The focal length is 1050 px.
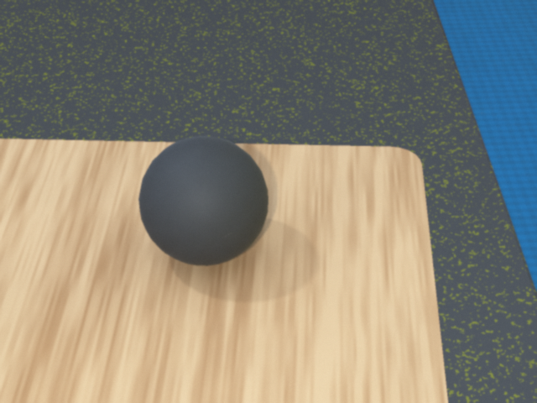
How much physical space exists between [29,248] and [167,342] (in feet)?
0.296

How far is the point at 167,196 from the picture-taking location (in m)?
0.435

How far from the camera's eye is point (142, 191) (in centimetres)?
44.8

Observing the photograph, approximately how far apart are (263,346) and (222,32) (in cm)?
26.4

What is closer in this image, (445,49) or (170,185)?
(170,185)

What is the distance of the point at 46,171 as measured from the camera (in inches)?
20.70

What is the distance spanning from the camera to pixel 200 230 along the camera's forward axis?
434 millimetres

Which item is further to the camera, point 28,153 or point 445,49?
point 445,49

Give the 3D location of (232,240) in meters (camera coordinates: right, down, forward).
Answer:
(-0.015, 0.016, 0.441)

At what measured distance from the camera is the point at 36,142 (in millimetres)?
546

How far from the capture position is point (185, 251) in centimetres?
44.3

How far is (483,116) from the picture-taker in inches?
81.20

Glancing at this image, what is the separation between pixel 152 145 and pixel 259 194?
0.378ft

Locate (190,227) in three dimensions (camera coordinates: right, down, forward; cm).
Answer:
(-3.2, 1.1, 43.4)

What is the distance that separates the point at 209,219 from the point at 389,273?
0.287 ft

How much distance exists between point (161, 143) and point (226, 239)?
0.120 meters

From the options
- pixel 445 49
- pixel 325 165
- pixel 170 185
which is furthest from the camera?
pixel 445 49

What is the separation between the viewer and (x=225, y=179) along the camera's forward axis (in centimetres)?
43.5

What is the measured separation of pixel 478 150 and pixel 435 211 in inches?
2.24

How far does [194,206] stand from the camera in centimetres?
43.1

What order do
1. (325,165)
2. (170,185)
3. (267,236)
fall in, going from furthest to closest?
(325,165), (267,236), (170,185)

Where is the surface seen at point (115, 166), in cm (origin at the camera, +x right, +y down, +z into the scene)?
(-7.7, -1.8, 52.9)
